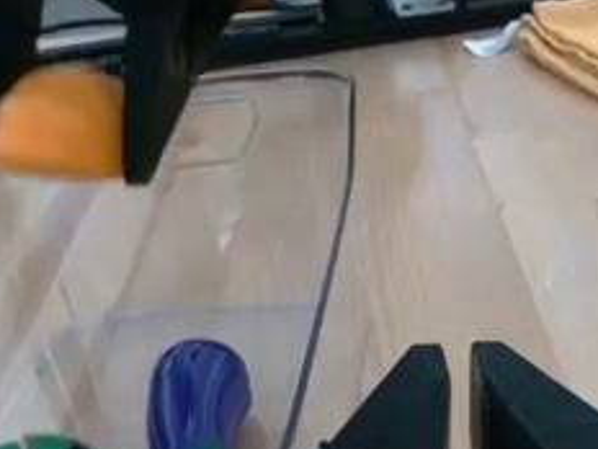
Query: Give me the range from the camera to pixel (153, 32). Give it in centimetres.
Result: 23.8 centimetres
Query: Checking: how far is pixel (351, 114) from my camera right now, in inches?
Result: 20.5 inches
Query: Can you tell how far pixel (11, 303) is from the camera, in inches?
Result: 15.5 inches
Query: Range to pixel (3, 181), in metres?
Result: 0.520 metres
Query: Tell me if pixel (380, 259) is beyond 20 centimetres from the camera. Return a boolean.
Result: true
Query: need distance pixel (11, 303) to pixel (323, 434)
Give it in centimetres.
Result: 17.9 centimetres
